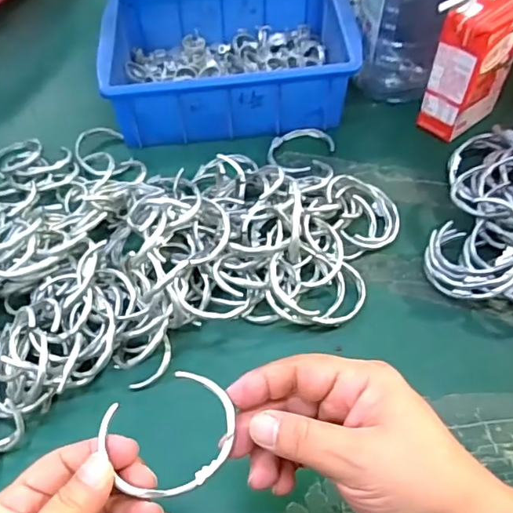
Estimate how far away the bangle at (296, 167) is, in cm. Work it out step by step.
Endpoints: (267, 151), (335, 151)
True size ≈ 6.7 cm
Size in the image = 335 - 267 = 68 px
Focal length ≈ 510 px
Distance = focal length · true size / size in the image = 510 · 6.7 / 68 = 50.2 cm
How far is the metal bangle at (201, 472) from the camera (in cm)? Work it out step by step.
Endpoints: (114, 476), (236, 414)
True size ≈ 6.6 cm
Size in the image = √((236 - 114)² + (476 - 414)²) = 137 px
Distance = focal length · true size / size in the image = 510 · 6.6 / 137 = 24.6 cm
